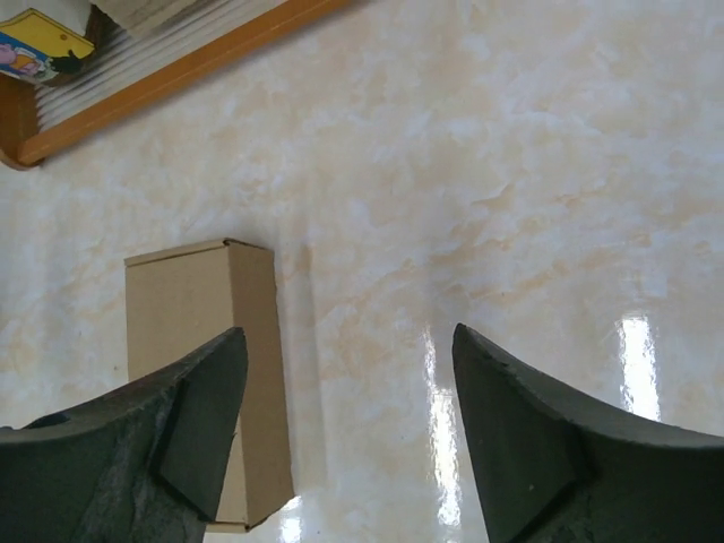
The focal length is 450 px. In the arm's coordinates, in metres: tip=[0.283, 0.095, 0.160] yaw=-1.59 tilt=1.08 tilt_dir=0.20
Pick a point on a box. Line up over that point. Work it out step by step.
Box: at (189, 293)
Where the gripper would land: (438, 342)
Error right in the image: about -0.155 m
Error up in the image: about 0.031 m
Image right, in the arm's axes = (cos(yaw), sin(yaw)) = (cos(-1.59), sin(-1.59)) = (-0.019, -1.000)
Image up, in the arm's axes = (-sin(yaw), cos(yaw)) = (1.000, -0.019)
Move = error right * image right + error up * image up = -0.155 * (-0.019, -1.000) + 0.031 * (1.000, -0.019) = (0.034, 0.154) m
Goal = tip + move = (0.283, 0.095) + (0.034, 0.154) = (0.317, 0.249) m
Distance to move = sqrt(0.034^2 + 0.154^2) = 0.158 m
Lined up to begin with (within 0.02 m)? 0.158 >= 0.02, so no
